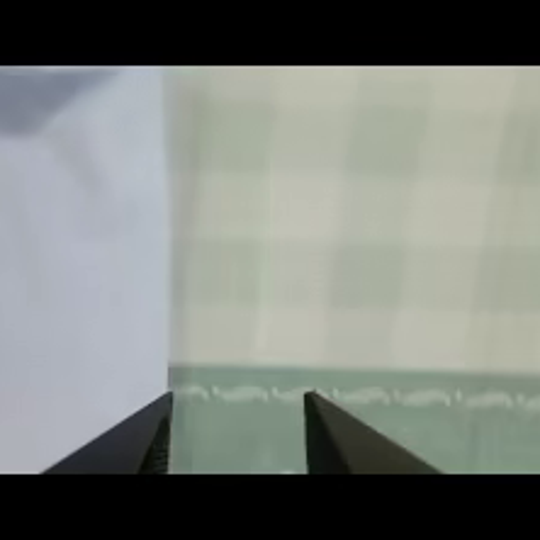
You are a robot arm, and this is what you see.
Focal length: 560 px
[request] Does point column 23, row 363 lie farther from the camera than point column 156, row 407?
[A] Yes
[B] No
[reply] [A] Yes
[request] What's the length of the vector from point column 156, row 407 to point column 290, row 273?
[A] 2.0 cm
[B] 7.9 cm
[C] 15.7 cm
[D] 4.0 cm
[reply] [C] 15.7 cm
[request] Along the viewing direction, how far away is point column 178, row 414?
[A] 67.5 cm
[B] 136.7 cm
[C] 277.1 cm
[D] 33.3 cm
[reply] [D] 33.3 cm
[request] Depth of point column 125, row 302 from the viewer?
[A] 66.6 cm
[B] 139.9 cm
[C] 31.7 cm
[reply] [C] 31.7 cm
